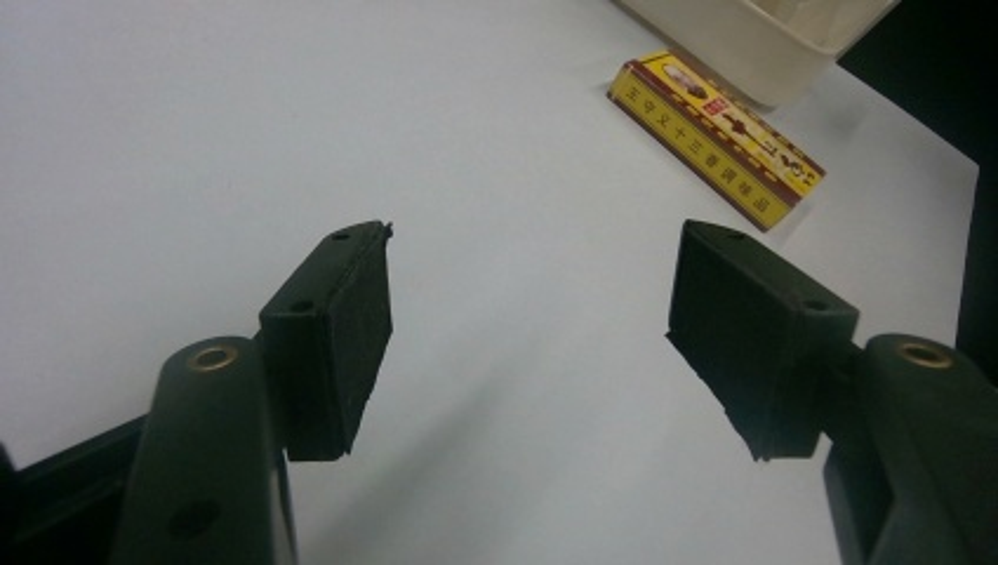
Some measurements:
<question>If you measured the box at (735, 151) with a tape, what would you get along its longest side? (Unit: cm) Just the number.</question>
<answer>11.7</answer>
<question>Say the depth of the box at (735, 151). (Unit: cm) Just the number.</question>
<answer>26.8</answer>
